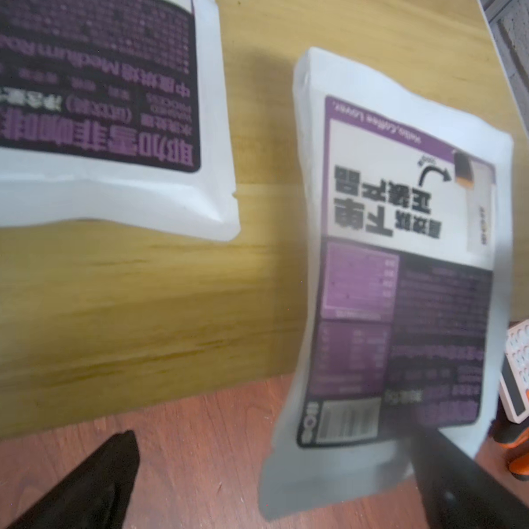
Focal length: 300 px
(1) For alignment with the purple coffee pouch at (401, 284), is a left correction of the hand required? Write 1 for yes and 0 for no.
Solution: 0
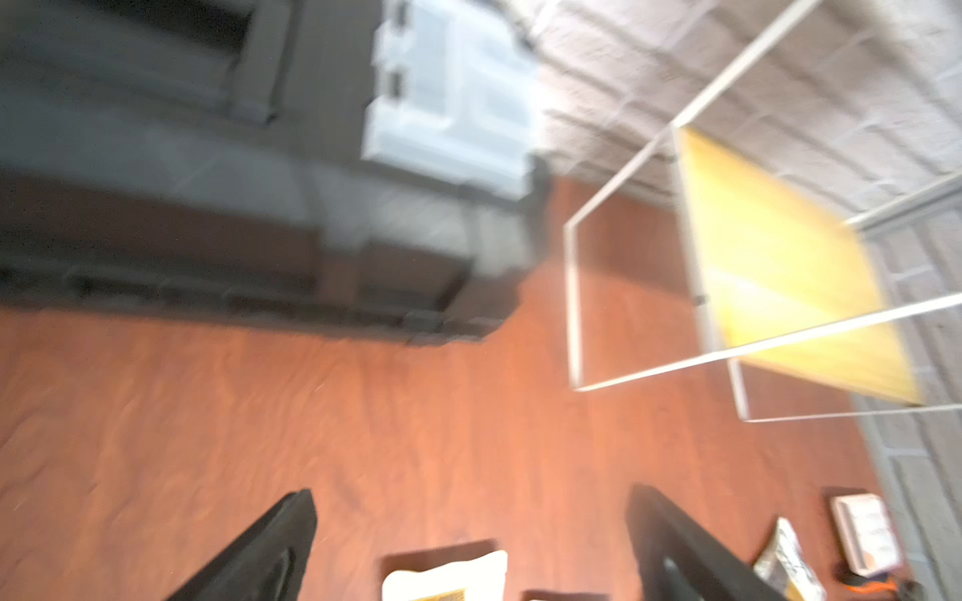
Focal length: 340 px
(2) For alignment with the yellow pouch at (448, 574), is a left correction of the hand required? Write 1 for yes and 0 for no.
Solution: 1
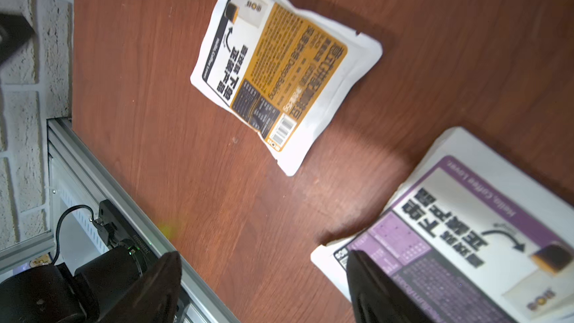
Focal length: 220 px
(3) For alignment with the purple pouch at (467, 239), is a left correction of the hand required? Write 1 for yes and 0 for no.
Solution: 0
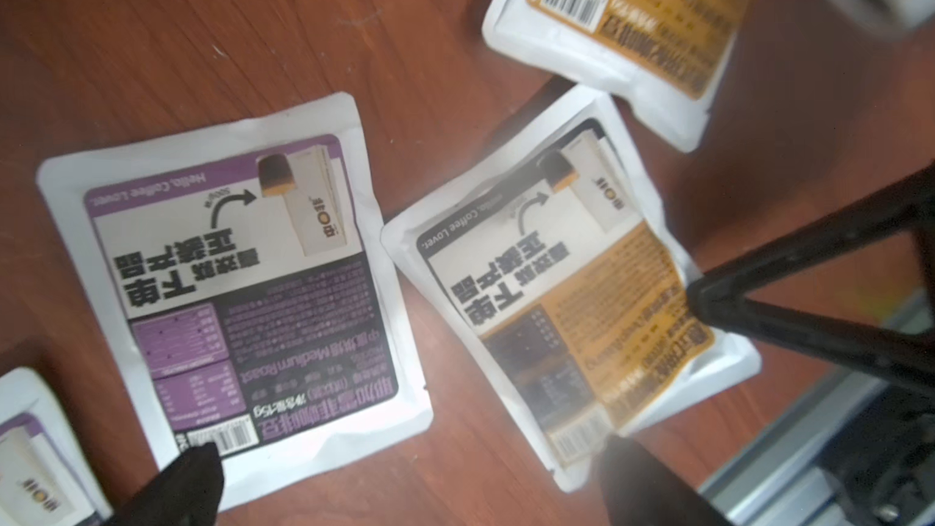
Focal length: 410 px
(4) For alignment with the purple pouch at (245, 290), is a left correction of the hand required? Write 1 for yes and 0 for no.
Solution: 1
